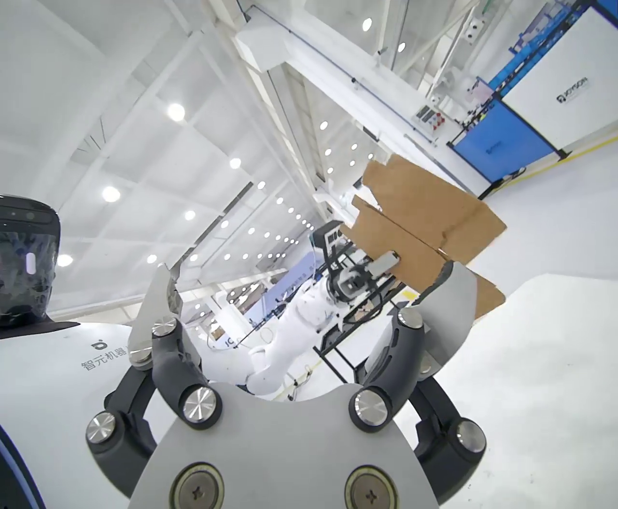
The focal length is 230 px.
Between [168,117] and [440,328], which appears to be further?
[168,117]

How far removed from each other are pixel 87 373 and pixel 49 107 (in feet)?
11.949

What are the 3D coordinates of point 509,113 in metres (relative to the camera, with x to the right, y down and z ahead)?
(2.712, -1.749, 2.720)

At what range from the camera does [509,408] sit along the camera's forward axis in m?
0.373

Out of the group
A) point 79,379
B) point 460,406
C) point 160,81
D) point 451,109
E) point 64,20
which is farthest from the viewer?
point 451,109

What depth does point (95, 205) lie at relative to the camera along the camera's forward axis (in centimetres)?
345.8

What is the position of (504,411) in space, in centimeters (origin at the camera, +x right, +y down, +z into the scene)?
(36.4, 28.4, 37.5)

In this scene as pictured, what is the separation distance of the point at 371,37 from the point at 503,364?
19.136 feet

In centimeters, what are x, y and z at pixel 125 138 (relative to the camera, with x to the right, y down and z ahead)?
(-241.1, -156.8, 319.2)

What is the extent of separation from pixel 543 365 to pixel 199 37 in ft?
14.595

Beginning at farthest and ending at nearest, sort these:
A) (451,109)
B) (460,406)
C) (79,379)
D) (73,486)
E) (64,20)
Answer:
(451,109)
(64,20)
(460,406)
(79,379)
(73,486)

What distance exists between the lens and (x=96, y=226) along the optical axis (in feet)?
12.048

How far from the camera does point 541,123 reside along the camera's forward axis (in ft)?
8.219

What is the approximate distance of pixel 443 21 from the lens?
13.502ft

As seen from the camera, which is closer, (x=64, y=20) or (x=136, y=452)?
(x=136, y=452)

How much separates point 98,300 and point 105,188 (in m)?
2.442

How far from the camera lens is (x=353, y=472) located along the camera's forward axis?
0.153ft

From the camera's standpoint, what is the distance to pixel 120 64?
2.543 metres

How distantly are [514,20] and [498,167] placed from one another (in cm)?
288.6

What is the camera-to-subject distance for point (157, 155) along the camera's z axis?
11.955 feet

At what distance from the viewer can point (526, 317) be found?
1.603ft

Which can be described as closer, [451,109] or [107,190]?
[107,190]

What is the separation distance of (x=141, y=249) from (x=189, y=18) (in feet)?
12.613
